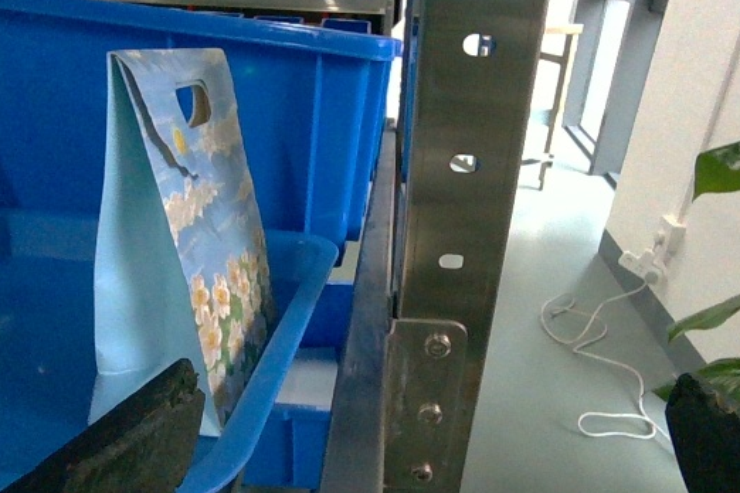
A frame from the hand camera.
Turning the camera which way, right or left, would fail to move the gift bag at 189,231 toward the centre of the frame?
Right.
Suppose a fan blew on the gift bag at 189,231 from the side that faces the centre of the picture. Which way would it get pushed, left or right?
Left.
